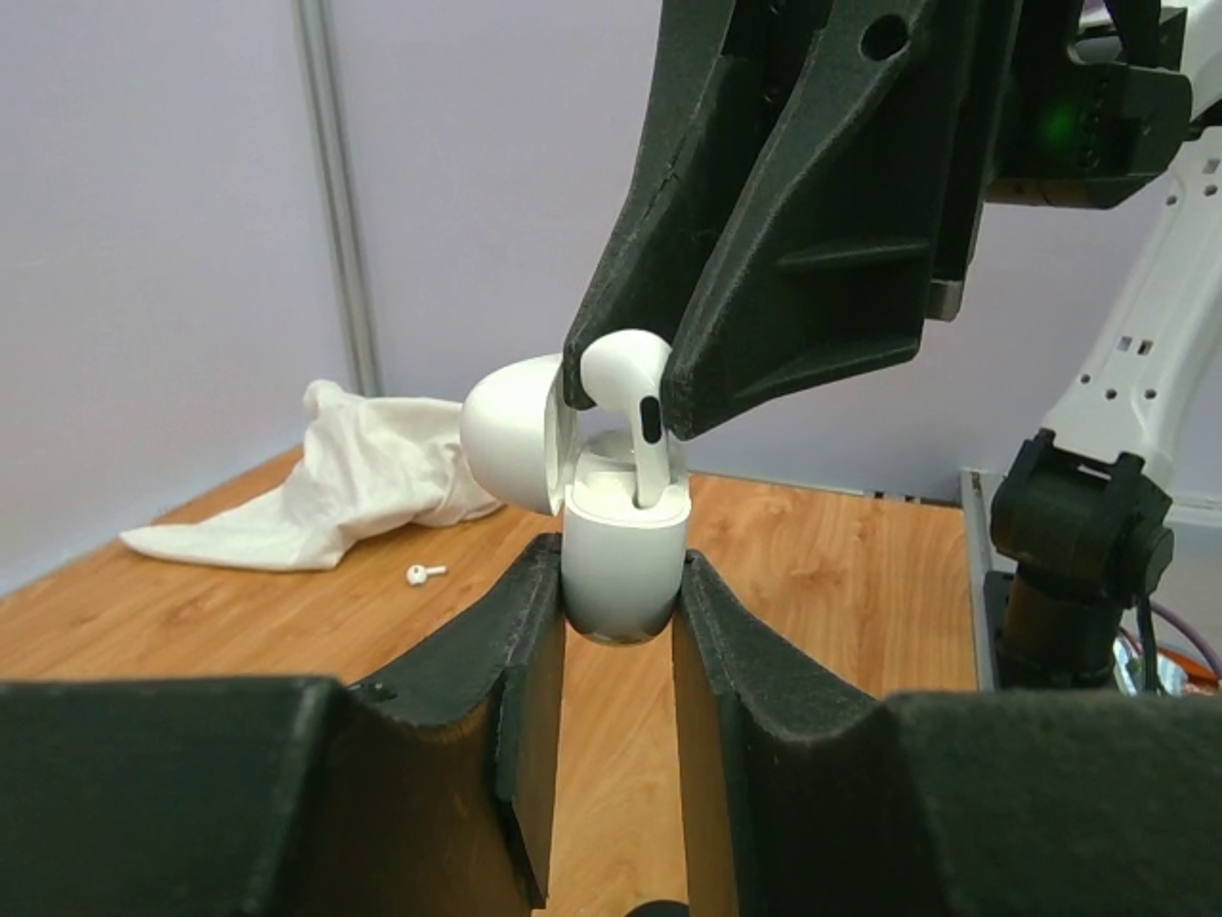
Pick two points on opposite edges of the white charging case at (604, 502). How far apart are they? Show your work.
Physical size ≈ 4.7 cm
Opposite edges: (513, 366), (672, 604)
Size in the image = √((672 − 513)² + (604 − 366)²) = 286 px
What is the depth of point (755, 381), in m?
0.133
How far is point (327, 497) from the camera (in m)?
0.637
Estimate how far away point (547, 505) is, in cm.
11.8
